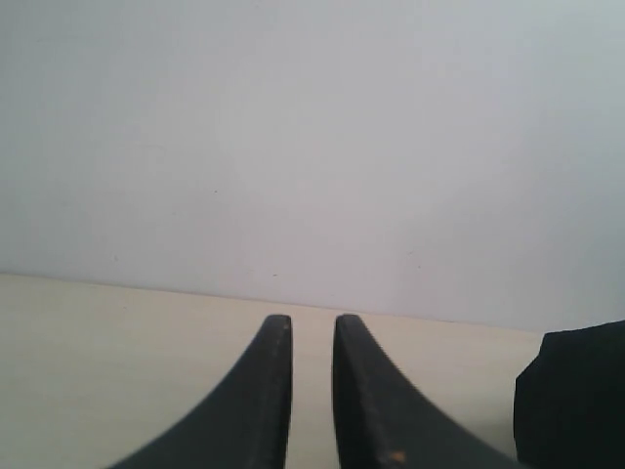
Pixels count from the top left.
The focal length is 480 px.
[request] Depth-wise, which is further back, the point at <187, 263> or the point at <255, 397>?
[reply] the point at <187, 263>
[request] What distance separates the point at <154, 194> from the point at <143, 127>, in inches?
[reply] 3.9 inches
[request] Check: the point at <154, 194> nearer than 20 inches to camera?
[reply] no
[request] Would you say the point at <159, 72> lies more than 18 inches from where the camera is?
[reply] yes
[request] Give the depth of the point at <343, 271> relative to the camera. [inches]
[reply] 28.1 inches
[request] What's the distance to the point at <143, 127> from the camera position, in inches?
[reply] 27.1 inches
